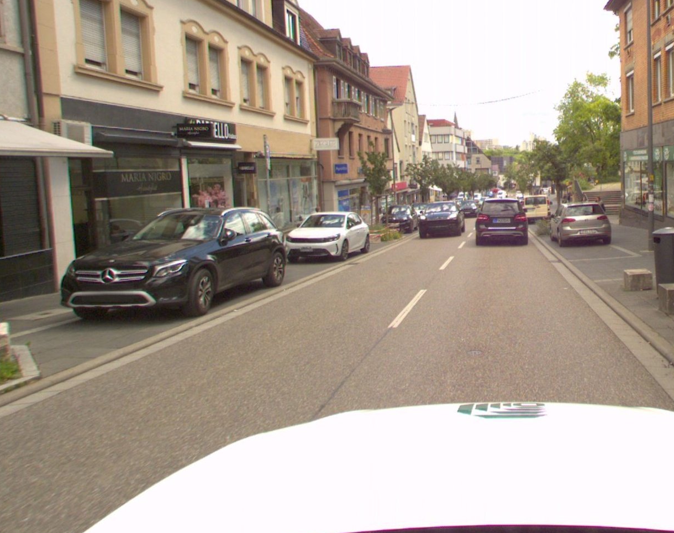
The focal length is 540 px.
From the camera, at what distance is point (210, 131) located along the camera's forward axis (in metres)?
16.5

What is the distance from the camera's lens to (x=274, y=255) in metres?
11.8

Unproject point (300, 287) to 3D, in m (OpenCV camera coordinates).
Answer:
(-0.62, 0.40, 12.04)

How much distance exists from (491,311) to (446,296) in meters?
1.71

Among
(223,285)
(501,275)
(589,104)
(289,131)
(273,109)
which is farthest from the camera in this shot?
(589,104)

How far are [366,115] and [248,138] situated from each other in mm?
18727

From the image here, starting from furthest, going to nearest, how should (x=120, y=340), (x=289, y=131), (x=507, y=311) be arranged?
(x=289, y=131) > (x=120, y=340) > (x=507, y=311)

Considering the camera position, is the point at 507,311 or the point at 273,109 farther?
the point at 273,109

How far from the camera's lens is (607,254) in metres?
13.7

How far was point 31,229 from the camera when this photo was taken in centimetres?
1255

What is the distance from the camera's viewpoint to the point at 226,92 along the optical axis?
19697mm

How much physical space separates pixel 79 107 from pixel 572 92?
63.4 metres

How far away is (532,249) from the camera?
17067 millimetres

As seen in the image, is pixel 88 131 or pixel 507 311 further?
pixel 88 131

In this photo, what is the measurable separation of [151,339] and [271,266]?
4.01m

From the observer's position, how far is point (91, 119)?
1399 cm

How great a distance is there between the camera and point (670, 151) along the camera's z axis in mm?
16410

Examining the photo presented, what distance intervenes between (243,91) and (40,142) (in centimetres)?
1148

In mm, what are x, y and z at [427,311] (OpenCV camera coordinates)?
(1353, 656, 7876)

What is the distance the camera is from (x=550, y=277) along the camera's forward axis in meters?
10.4

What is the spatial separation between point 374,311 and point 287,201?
62.2ft

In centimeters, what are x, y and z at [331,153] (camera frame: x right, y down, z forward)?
(-10, -620, 3068)

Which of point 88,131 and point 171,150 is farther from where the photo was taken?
point 171,150
